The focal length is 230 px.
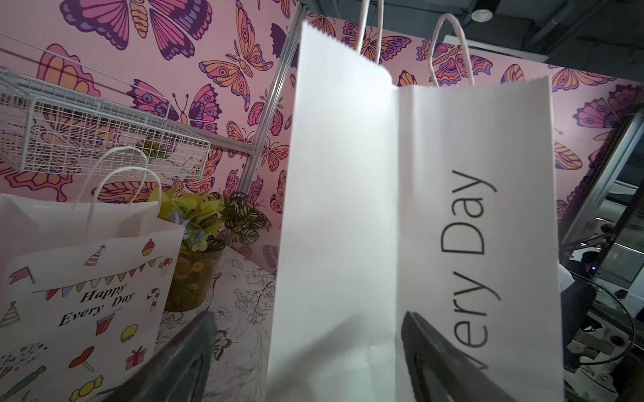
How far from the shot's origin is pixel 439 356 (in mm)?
73

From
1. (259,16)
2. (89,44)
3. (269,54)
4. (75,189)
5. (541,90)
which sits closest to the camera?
(541,90)

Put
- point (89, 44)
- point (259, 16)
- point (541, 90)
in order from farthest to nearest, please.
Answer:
point (259, 16), point (89, 44), point (541, 90)

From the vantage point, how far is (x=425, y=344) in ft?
0.266

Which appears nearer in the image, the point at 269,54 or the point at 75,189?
the point at 75,189

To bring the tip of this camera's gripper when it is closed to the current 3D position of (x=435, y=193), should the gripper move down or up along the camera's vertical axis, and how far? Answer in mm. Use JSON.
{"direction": "up", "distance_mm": 52}

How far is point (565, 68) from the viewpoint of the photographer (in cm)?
60.4

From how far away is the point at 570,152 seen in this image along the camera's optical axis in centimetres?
60.4

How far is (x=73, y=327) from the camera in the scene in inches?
11.67

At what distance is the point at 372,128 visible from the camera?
10.8 cm

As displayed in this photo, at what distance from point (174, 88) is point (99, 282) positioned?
44.1 centimetres

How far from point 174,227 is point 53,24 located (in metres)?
0.349

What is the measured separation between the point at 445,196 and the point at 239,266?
0.822 metres

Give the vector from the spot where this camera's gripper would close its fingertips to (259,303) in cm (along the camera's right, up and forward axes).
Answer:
(-16.0, -25.7, 60.2)

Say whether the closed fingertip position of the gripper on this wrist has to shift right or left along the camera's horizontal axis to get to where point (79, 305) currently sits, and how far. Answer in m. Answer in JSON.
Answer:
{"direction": "left", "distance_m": 0.300}

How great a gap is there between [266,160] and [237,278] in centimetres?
42.4

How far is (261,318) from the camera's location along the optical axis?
642mm

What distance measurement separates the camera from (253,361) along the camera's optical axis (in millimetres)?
516

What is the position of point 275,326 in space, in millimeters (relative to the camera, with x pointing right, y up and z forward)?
(-13, -45, 84)

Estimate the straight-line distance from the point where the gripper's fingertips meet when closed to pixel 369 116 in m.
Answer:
0.091

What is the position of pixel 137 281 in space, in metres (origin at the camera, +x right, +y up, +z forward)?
(-0.272, -0.124, 0.352)

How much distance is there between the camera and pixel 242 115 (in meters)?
0.785

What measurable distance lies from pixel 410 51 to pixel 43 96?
0.876m

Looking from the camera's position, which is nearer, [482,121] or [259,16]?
[482,121]

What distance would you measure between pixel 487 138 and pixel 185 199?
564 mm

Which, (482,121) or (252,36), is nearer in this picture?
(482,121)

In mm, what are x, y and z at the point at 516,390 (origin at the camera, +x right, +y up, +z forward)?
(86, -76, 95)
